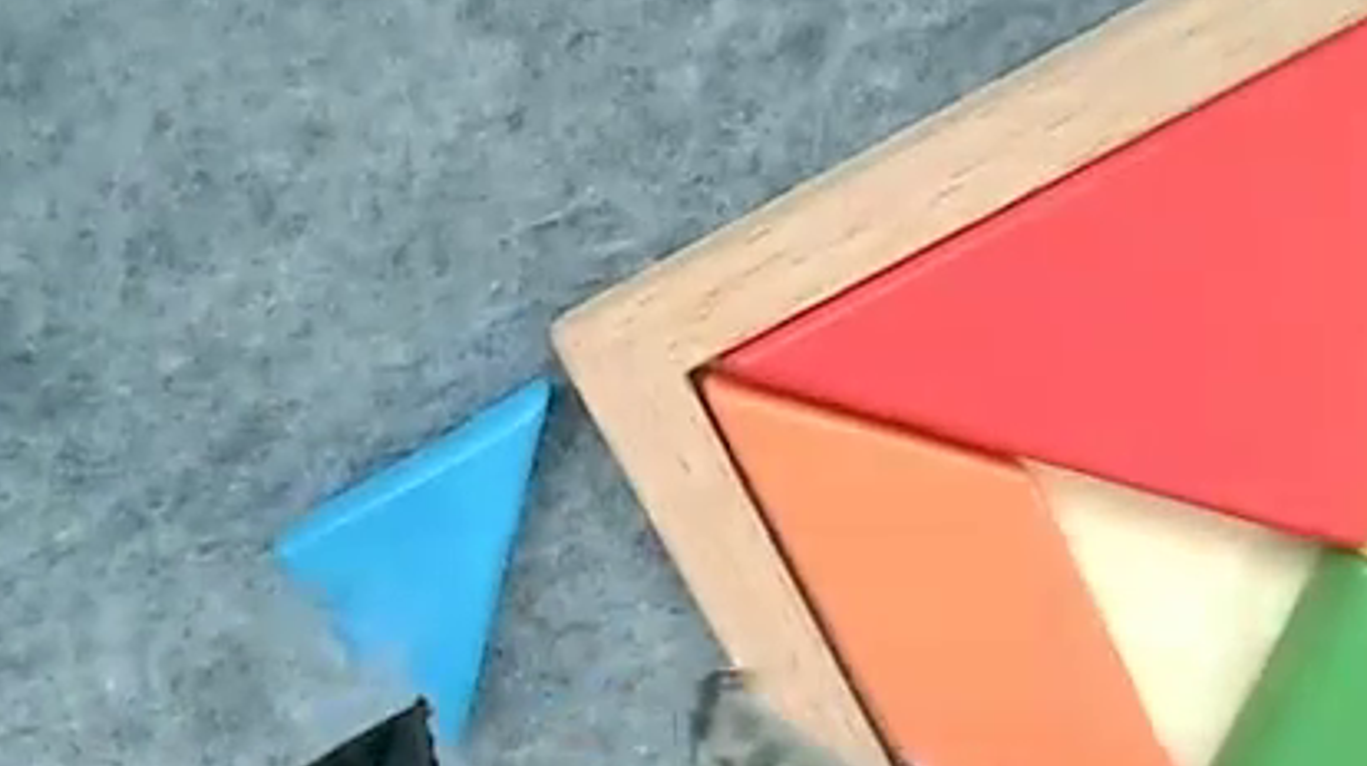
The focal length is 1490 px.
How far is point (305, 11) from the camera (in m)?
0.148
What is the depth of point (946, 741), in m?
0.163
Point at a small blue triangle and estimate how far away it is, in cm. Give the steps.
Position in the image: (427, 553)
Endpoints: (314, 511), (506, 562)
Size in the image = √((506 - 314)² + (562 - 511)²) = 199 px
Actual size ≈ 2.2 cm
Distance from the camera = focal length · actual size / size in the image = 1490 · 2.2 / 199 = 16.5 cm
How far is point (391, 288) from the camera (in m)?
0.157
